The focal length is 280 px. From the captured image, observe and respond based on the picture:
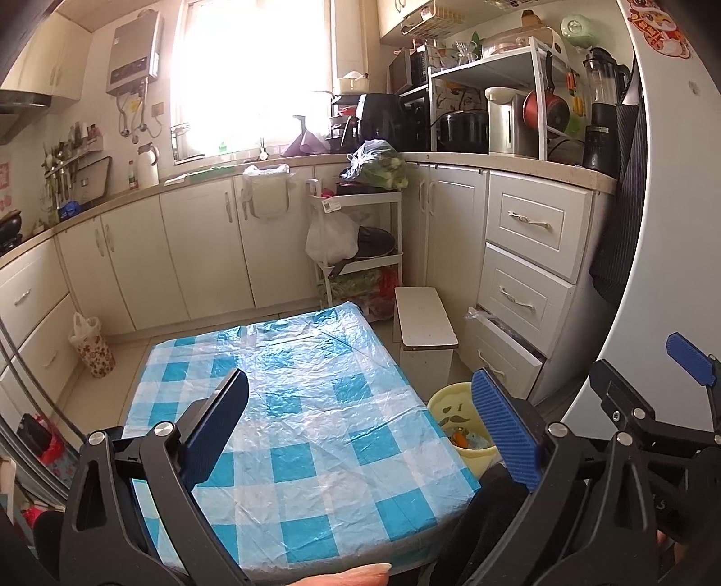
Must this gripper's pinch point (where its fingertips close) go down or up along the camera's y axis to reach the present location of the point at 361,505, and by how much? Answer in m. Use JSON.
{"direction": "down", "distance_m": 0.205}

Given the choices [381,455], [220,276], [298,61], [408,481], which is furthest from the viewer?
[298,61]

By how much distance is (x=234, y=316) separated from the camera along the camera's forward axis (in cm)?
132.8

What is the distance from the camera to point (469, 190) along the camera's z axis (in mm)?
782

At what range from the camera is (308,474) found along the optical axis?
0.29m

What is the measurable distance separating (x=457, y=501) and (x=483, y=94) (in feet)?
5.35

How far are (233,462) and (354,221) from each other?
103.2 cm

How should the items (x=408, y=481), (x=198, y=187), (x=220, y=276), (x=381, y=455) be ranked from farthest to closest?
(x=220, y=276)
(x=198, y=187)
(x=381, y=455)
(x=408, y=481)

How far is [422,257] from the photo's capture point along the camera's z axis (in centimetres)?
115.6

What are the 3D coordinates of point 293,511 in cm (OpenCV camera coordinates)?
(-7.5, 24.9, 23.8)

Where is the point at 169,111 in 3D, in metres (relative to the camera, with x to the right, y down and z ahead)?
(-1.163, -1.116, 1.133)

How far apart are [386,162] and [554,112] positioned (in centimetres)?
64.8

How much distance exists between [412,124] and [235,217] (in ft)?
3.13

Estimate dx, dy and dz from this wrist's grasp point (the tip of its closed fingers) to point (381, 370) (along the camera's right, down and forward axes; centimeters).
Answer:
(3.9, 9.5, 32.2)

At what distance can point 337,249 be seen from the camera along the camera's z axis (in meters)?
1.06

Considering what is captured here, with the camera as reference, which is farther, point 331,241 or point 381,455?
point 331,241

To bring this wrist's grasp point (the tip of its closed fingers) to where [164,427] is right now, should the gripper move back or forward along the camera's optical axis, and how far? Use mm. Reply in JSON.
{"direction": "back", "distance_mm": 68}

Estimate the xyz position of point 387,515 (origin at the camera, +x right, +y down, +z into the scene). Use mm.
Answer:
(31, 244, 232)

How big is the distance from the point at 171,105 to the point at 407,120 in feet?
4.70

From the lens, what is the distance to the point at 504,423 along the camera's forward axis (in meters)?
0.08

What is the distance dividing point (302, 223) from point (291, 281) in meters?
0.29

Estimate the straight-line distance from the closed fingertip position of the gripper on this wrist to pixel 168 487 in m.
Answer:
0.10

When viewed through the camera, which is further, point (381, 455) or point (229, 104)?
point (229, 104)

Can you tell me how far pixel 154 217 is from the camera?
980 mm

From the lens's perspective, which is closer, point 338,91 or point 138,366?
point 138,366

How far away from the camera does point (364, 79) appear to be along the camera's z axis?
1211 mm

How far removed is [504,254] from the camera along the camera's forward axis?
0.70 m
